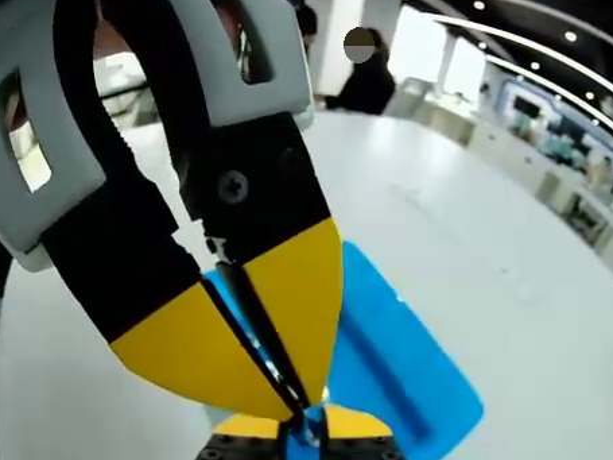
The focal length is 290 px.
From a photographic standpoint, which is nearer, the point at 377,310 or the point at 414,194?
the point at 377,310

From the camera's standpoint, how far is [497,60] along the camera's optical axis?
3.472 metres

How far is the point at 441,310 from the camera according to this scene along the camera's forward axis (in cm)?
25.9

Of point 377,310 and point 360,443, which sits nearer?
point 360,443

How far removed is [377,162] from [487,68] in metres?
5.025

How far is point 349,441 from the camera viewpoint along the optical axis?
69mm

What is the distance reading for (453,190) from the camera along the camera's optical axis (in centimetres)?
51.9

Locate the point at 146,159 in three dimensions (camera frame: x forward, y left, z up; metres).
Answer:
(0.430, 0.273, 0.129)

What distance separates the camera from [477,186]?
0.588 metres

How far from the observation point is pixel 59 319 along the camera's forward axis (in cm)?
17.5

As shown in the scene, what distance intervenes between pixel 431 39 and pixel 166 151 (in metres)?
4.657

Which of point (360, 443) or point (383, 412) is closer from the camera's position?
point (360, 443)

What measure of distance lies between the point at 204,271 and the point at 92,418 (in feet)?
0.540

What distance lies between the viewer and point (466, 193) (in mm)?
529

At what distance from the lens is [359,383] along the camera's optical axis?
0.183 metres

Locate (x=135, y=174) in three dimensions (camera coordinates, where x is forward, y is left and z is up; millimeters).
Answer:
(43, 30, 11)

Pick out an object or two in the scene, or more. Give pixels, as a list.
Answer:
- tweezers (245, 333)

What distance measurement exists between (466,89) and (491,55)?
2.915 feet
